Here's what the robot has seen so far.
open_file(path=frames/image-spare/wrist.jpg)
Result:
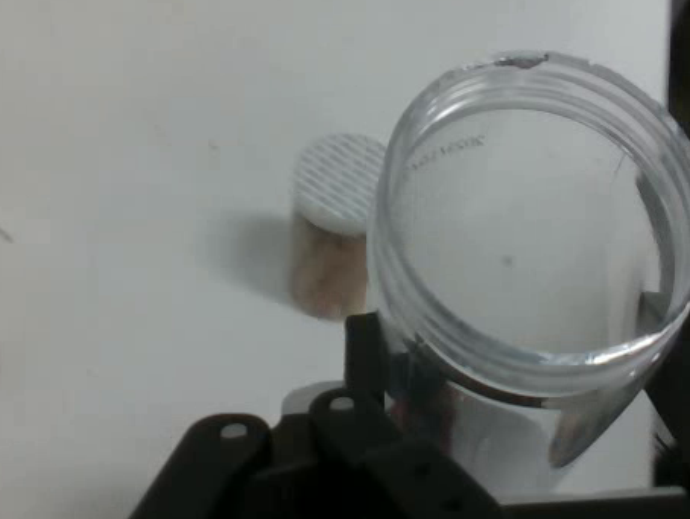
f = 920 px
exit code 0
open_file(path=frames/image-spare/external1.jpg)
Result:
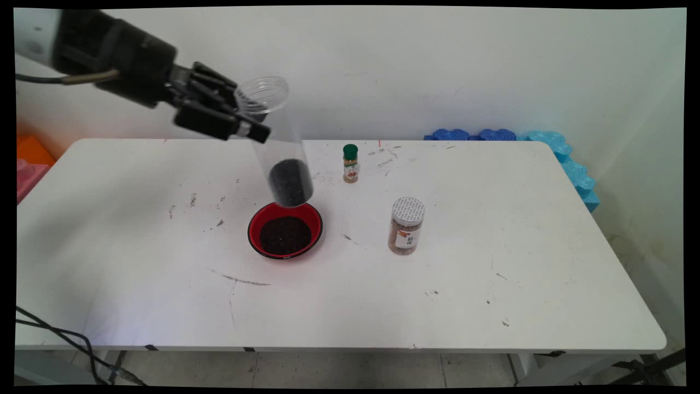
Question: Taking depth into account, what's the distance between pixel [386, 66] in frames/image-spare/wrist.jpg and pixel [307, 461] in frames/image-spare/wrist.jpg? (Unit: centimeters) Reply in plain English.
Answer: The distance is about 63.3 centimeters.

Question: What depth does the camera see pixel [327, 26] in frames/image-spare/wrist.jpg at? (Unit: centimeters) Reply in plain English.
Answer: It's 76.1 centimeters away.

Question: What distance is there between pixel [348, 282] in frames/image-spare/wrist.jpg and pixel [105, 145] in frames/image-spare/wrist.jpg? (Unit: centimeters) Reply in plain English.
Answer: That's roughly 22.7 centimeters.

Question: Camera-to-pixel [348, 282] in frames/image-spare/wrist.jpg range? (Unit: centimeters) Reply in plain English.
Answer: It's roughly 56.9 centimeters from the lens.

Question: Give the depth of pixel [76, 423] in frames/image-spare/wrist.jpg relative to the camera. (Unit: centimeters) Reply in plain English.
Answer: Somewhere near 55.8 centimeters.

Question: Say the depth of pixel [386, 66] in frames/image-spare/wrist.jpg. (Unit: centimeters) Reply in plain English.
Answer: The camera is 74.2 centimeters from pixel [386, 66] in frames/image-spare/wrist.jpg.

